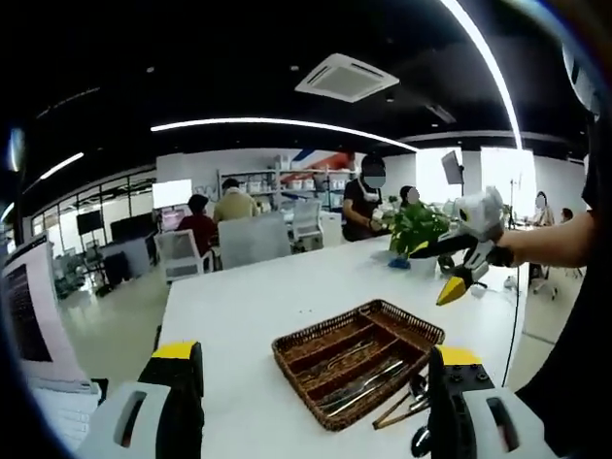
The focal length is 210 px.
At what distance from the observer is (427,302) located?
1.900ft

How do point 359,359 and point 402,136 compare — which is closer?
point 359,359

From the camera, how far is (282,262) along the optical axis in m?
1.10

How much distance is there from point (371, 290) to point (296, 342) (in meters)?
0.38

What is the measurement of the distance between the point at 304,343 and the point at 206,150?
5374mm

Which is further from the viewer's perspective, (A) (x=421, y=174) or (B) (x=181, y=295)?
(A) (x=421, y=174)

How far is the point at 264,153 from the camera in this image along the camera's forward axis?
5359mm

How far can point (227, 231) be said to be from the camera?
1242mm

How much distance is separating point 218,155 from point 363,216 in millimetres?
4564

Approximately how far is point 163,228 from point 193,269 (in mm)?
1351

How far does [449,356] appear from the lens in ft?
0.22

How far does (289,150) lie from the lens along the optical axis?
5.62 metres

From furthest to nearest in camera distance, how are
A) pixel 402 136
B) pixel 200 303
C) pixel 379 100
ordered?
pixel 402 136, pixel 379 100, pixel 200 303

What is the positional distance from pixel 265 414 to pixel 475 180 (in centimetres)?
535.6

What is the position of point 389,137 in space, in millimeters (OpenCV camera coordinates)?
(2245, -2606, 4950)

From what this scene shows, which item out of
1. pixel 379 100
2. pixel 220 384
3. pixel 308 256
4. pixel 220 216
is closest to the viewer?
pixel 220 384

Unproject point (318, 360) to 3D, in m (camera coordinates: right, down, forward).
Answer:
(0.024, 0.290, 0.388)

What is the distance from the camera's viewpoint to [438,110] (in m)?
2.85

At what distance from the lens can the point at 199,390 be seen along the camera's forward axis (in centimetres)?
6.3

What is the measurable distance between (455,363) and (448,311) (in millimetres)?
614

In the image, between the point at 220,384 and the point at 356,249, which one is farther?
the point at 356,249

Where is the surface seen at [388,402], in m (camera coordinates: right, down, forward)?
(0.149, 0.319, 0.256)

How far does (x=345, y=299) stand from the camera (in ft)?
2.22
